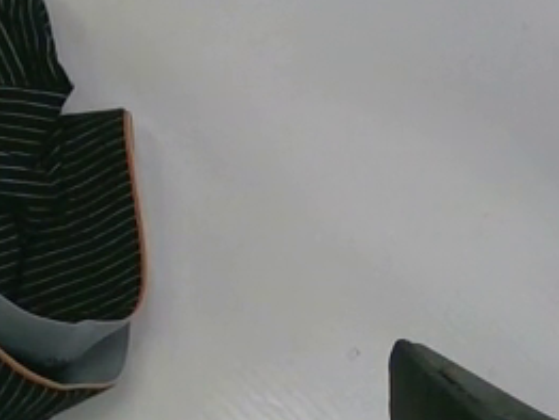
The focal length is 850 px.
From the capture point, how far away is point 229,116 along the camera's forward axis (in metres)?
0.382

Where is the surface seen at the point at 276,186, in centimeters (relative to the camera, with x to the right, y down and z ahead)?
(-0.2, -1.0, 37.6)

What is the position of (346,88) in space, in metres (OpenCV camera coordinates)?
(0.030, -0.055, 0.397)

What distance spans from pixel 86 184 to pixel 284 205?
8.8 centimetres

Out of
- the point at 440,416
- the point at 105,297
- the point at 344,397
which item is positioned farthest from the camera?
the point at 344,397

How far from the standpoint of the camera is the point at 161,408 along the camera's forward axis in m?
0.336

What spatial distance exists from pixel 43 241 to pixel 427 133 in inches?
7.10

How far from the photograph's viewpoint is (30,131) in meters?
0.324

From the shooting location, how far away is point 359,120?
0.393 meters

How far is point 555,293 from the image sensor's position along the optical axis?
384 millimetres

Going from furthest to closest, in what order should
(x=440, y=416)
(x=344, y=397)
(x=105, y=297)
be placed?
(x=344, y=397)
(x=105, y=297)
(x=440, y=416)

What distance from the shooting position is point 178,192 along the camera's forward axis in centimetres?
36.7

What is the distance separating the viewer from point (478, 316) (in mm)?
374

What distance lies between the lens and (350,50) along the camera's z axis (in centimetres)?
40.4

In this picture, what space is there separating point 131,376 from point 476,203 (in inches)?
6.75

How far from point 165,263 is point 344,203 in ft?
0.275

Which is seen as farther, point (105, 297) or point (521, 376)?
point (521, 376)

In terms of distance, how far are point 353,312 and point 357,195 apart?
0.174 ft

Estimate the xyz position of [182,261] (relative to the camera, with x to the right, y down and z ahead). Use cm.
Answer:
(-4.2, 2.2, 35.7)

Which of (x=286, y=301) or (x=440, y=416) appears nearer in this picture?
(x=440, y=416)

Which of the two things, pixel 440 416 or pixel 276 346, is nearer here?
pixel 440 416

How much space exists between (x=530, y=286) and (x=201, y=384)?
0.495ft

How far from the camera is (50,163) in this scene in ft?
1.101
